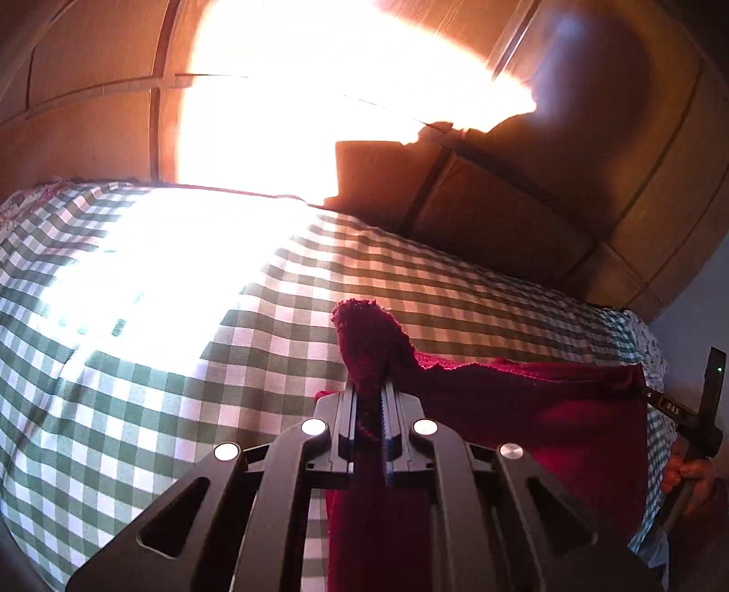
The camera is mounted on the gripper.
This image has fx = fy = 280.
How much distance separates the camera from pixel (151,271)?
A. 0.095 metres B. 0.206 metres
B. 0.206 metres

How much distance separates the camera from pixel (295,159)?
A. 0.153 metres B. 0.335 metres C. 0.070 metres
B. 0.335 metres

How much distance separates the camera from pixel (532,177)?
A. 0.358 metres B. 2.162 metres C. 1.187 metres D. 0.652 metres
A. 0.358 metres

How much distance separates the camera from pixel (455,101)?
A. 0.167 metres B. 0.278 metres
B. 0.278 metres

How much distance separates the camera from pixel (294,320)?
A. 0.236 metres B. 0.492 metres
A. 0.236 metres

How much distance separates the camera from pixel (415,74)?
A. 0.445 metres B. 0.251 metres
B. 0.251 metres

